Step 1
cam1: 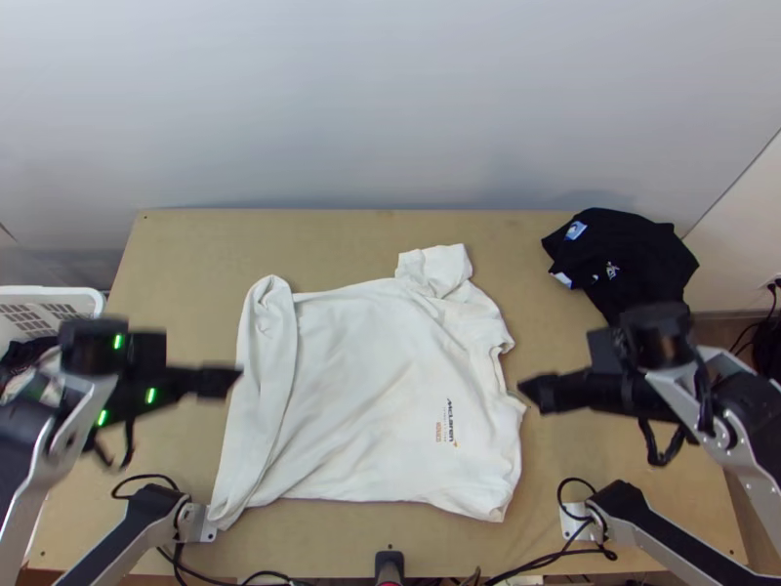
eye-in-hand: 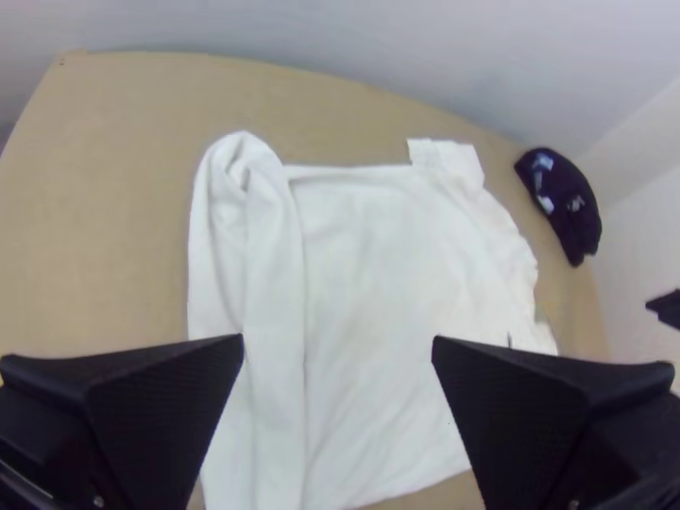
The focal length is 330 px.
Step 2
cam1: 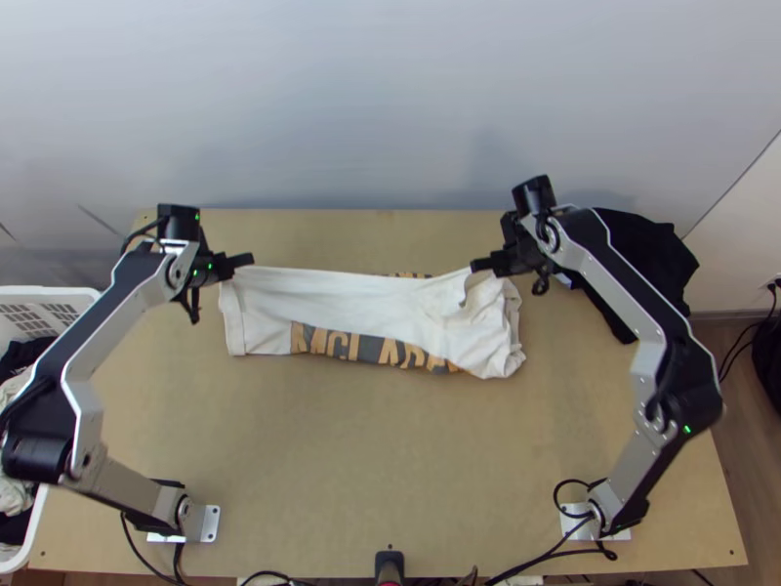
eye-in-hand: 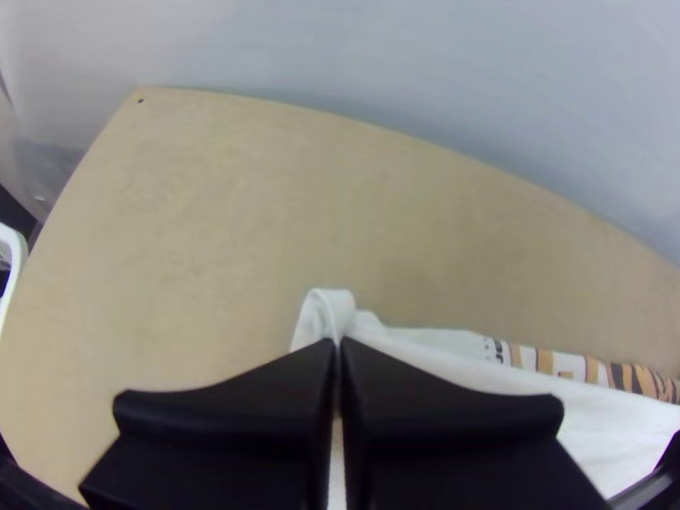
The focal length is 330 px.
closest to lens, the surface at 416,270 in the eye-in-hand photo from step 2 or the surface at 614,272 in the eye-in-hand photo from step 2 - the surface at 416,270 in the eye-in-hand photo from step 2
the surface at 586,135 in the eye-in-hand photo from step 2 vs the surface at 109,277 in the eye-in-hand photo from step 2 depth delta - 55 millimetres
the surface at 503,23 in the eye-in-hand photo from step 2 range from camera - 200 millimetres
